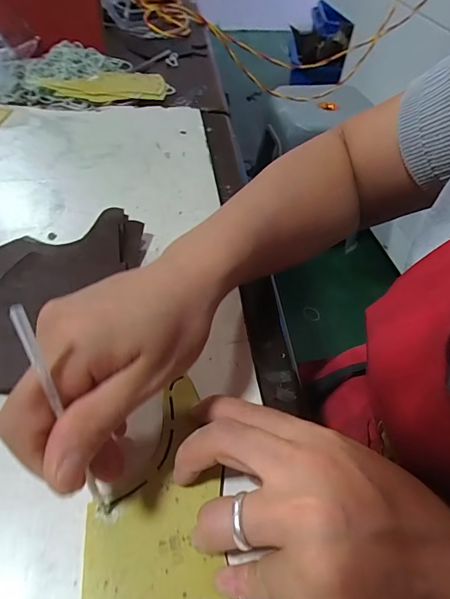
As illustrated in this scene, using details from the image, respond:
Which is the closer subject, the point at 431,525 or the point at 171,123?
the point at 431,525

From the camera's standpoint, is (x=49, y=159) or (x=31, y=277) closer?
(x=31, y=277)

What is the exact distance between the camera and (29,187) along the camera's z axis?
38.1 centimetres

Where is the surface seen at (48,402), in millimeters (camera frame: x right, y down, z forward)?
(-71, 42, 159)

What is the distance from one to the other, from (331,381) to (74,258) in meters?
0.26

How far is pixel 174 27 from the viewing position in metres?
0.72

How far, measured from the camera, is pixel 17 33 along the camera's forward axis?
0.55 meters

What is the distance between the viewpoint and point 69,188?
382 millimetres

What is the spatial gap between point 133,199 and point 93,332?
24.3 centimetres

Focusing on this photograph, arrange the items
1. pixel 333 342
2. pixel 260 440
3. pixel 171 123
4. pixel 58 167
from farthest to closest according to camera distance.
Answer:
pixel 333 342 → pixel 171 123 → pixel 58 167 → pixel 260 440

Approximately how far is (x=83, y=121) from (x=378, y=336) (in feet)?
1.42

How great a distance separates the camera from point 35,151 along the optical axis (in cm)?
43.0

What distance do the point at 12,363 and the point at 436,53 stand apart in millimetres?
1372

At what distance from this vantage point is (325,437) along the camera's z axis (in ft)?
0.61

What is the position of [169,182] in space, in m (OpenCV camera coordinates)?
(-0.057, -0.119, 0.402)

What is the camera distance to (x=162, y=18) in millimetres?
748

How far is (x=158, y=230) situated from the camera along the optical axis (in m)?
0.35

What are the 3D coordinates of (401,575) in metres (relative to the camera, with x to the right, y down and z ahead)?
(0.064, 0.100, 0.143)

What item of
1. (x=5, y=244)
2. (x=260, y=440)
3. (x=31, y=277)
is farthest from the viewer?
(x=5, y=244)

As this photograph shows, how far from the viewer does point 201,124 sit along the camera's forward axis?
48.8 centimetres

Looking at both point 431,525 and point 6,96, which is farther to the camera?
point 6,96

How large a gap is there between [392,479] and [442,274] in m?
0.10

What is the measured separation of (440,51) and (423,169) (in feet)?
3.86
